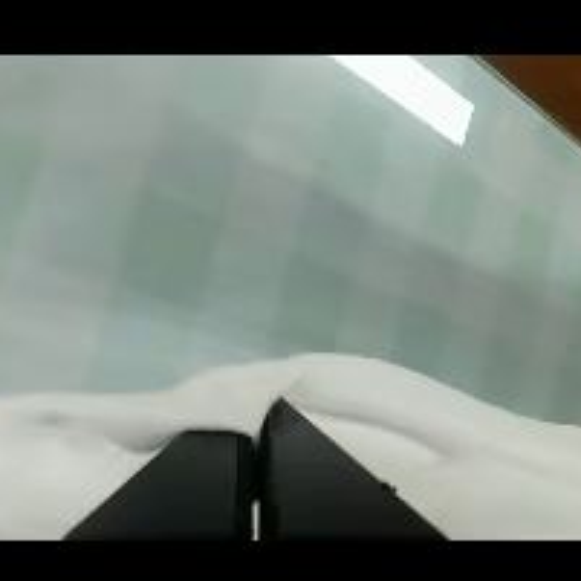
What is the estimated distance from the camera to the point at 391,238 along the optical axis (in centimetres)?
35.2

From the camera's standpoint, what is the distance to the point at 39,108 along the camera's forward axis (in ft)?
0.80

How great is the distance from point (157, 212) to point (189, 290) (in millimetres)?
34

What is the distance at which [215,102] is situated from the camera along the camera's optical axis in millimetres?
287

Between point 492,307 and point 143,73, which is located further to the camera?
point 492,307

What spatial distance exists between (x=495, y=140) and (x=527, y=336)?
0.12 m

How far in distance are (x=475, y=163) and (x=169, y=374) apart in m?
0.21

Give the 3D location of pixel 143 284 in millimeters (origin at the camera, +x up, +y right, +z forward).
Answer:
(2, -58, 271)

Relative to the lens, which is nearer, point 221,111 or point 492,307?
point 221,111

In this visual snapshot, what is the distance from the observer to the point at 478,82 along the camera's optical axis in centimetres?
38.7

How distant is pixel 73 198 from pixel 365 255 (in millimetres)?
147

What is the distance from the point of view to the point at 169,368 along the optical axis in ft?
0.91

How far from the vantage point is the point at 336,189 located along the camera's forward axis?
32.9cm

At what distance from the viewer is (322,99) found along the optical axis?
0.32 metres

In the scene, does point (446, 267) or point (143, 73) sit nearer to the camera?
point (143, 73)

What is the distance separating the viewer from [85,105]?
25.4 centimetres

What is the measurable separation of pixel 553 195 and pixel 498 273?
71 mm

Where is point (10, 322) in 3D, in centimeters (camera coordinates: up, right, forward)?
(-1.1, -9.8, 24.0)

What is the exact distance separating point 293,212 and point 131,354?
0.10 m

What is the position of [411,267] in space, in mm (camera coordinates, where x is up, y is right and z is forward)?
(12, 63, 362)

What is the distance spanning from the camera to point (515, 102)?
41.0cm
